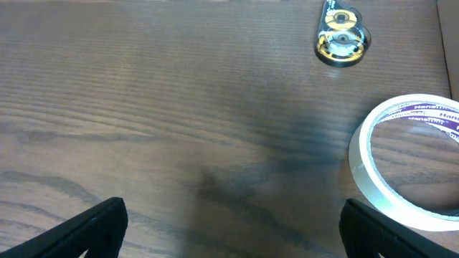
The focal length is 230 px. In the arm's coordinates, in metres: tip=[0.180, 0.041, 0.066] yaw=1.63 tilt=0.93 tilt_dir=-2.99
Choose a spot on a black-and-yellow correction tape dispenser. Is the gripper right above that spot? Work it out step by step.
Black-and-yellow correction tape dispenser: at (345, 39)
Going straight down, the gripper lands at: (244, 226)
Gap right in the picture ~ 0.095 m
Gap up in the picture ~ 0.157 m
Picture right, in the arm's axes = (cos(yaw), sin(yaw)) = (cos(1.63), sin(1.63)) = (-0.059, 0.998)
Picture up, in the arm's axes = (-sin(yaw), cos(yaw)) = (-0.998, -0.059)
Move = gap right * picture right + gap up * picture up = 0.095 * (-0.059, 0.998) + 0.157 * (-0.998, -0.059) = (-0.162, 0.086) m
Goal = tip + move = (0.180, 0.041) + (-0.162, 0.086) = (0.018, 0.127) m
Length of the move = sqrt((-0.162)**2 + 0.086**2) = 0.183 m
Lined up (within 0.02 m)? 0.183 >= 0.02, so no
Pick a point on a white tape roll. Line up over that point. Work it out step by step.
White tape roll: at (432, 110)
Going straight down, the gripper lands at: (244, 226)
Gap right in the picture ~ 0.140 m
Gap up in the picture ~ 0.076 m
Picture right, in the arm's axes = (cos(yaw), sin(yaw)) = (cos(1.63), sin(1.63)) = (-0.059, 0.998)
Picture up, in the arm's axes = (-sin(yaw), cos(yaw)) = (-0.998, -0.059)
Move = gap right * picture right + gap up * picture up = 0.140 * (-0.059, 0.998) + 0.076 * (-0.998, -0.059) = (-0.084, 0.135) m
Goal = tip + move = (0.180, 0.041) + (-0.084, 0.135) = (0.096, 0.176) m
Length of the move = sqrt((-0.084)**2 + 0.135**2) = 0.159 m
Lined up before the move (within 0.02 m)? 0.159 >= 0.02, so no
